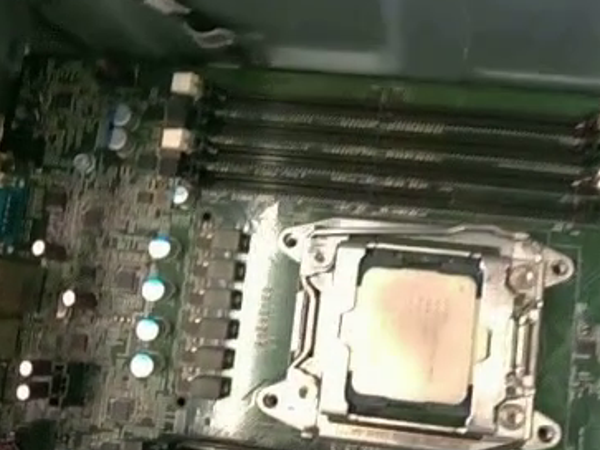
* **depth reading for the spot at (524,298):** 21 cm
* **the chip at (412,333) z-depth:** 22 cm
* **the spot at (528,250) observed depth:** 22 cm
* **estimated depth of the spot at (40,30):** 23 cm
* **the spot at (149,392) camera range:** 24 cm
